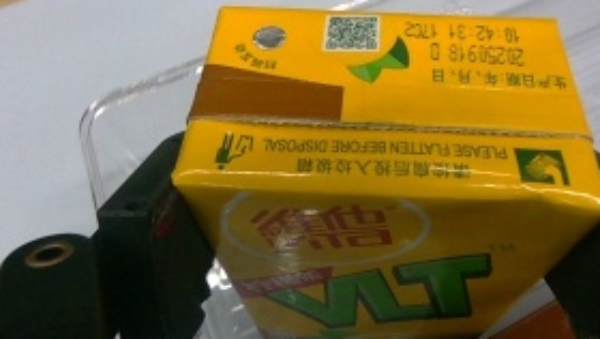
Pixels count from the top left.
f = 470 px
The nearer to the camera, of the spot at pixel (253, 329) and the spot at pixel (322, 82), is the spot at pixel (322, 82).
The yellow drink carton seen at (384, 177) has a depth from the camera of sixty-nine millimetres.
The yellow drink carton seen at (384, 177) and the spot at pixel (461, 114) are seventeen millimetres apart.
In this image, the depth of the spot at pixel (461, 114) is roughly seventy-three millimetres.
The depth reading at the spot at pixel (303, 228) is seventy-nine millimetres.
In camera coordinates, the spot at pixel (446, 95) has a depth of seventy-five millimetres.
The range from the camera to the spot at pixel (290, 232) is eighty-one millimetres.
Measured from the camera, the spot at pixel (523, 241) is seventy-six millimetres away.
